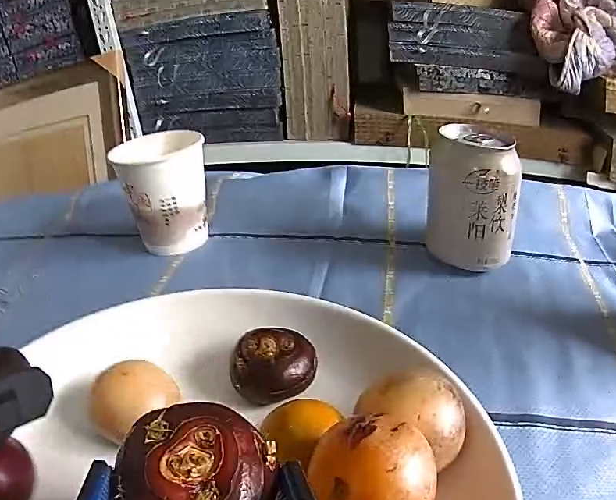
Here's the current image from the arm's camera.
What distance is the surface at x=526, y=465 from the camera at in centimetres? 19.2 cm
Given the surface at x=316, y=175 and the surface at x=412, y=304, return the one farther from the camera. the surface at x=316, y=175
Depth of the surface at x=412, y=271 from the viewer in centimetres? 33.0 cm
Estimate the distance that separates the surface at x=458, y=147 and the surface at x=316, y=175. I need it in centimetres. 18.0 cm
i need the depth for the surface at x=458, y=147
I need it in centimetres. 29.6 cm
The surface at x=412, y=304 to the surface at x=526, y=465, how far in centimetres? 12.7 cm
